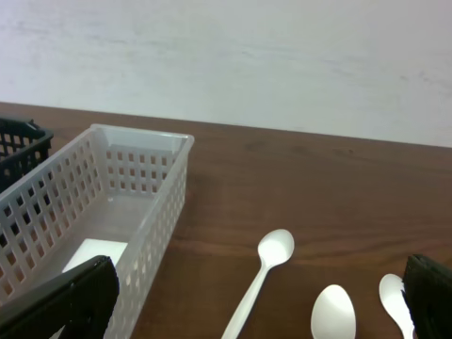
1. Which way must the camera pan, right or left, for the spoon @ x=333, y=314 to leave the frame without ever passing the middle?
left
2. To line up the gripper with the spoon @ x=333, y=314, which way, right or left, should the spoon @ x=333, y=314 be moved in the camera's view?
left
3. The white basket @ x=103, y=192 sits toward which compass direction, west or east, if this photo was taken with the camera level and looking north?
west
